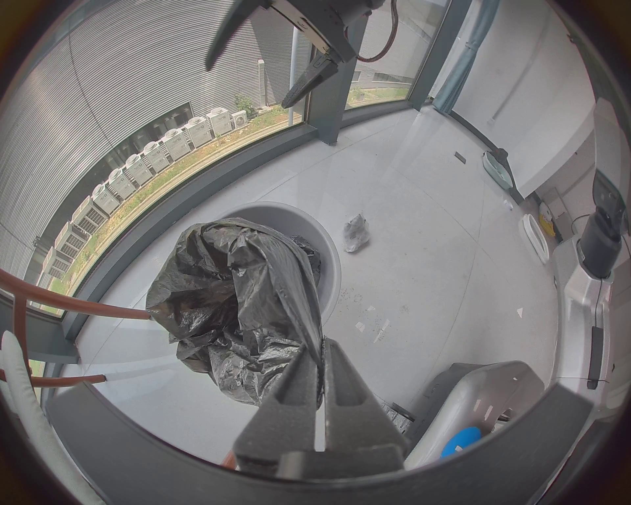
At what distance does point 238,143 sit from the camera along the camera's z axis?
0.559 meters

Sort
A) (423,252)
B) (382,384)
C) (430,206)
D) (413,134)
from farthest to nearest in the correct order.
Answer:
1. (413,134)
2. (430,206)
3. (423,252)
4. (382,384)

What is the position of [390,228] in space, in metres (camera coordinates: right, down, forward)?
(0.271, -0.085, 0.574)

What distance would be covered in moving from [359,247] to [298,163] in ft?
1.404

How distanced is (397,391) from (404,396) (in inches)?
1.22

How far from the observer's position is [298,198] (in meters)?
0.576

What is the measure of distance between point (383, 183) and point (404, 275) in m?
0.399

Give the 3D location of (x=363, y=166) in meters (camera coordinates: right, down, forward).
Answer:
(0.218, -0.386, 0.697)

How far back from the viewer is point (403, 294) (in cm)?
48.5

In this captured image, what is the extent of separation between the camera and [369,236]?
21.59 inches

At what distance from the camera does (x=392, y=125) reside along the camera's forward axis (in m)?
0.967

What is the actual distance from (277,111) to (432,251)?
2.726 feet

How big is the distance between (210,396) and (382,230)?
2.340 ft

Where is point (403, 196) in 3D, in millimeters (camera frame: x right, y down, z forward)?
(380, -239, 657)

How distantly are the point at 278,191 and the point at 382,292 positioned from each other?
48.4 centimetres

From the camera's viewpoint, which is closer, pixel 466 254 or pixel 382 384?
pixel 382 384

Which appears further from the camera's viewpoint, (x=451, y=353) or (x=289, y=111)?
(x=289, y=111)

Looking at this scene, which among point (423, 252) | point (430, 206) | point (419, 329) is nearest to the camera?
point (419, 329)

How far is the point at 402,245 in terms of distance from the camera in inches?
21.81

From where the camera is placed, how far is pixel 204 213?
0.514 meters

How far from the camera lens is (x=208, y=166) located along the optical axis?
1.739 feet

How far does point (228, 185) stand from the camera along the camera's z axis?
571 mm
